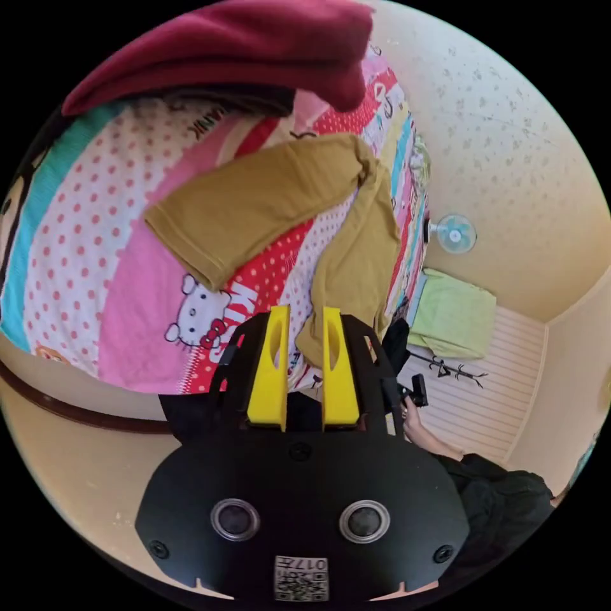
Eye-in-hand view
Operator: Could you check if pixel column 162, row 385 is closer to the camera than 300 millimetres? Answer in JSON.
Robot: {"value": true}
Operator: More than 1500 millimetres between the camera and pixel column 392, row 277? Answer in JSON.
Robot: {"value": false}
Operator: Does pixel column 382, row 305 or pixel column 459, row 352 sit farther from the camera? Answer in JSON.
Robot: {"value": "pixel column 459, row 352"}
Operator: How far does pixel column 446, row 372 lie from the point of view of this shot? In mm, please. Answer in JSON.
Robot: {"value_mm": 1885}
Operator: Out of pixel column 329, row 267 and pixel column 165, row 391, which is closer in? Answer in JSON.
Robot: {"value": "pixel column 165, row 391"}
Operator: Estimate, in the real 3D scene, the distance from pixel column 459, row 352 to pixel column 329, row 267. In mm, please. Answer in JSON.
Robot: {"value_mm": 2465}
